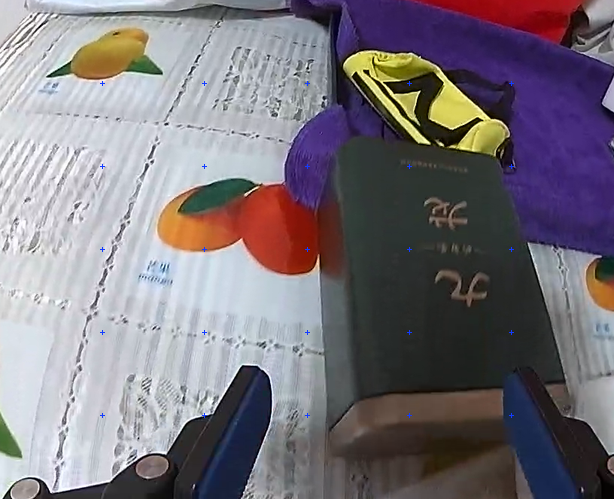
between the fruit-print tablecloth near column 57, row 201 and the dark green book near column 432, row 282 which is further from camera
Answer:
fruit-print tablecloth
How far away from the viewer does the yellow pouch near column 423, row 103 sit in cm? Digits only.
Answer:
27.0
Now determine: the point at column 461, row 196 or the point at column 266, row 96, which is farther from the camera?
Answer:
point at column 266, row 96
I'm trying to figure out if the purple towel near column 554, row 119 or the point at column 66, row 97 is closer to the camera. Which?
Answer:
point at column 66, row 97
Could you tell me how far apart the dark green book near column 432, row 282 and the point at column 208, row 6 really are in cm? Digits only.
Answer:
31.4
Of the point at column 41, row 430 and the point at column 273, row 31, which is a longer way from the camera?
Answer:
point at column 273, row 31
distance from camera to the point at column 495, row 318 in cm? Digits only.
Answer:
14.8
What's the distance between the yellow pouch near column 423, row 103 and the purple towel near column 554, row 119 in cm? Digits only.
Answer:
14.6
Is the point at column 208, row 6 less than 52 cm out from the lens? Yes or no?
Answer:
yes
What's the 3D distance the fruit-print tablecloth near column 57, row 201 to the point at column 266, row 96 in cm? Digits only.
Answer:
14.4
